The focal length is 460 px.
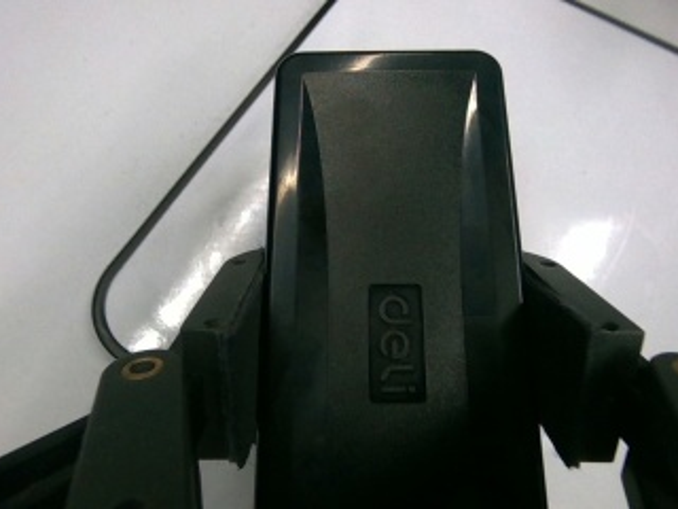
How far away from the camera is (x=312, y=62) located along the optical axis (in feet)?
0.301

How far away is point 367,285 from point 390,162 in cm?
2.4

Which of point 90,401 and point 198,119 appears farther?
point 198,119

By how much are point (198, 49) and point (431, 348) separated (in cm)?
14.9

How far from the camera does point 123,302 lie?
13.3cm

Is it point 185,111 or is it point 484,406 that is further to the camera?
point 185,111

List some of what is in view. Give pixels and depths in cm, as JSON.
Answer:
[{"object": "eraser", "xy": [390, 264], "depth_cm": 7.9}]

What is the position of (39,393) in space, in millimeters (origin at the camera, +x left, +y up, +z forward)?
(81, -38, 125)

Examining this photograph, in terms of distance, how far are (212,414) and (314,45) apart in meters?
0.147

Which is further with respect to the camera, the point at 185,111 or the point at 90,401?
the point at 185,111

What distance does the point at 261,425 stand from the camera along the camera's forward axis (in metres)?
0.074

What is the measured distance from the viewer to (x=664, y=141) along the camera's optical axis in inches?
6.68

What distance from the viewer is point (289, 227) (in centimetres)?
8.3

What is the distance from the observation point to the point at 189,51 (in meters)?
0.171

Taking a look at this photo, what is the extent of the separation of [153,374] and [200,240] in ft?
0.267

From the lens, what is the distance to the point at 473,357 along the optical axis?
0.075 m

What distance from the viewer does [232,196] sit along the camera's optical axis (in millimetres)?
148

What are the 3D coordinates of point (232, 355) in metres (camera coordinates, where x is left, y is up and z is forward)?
(0.016, -0.015, 0.067)
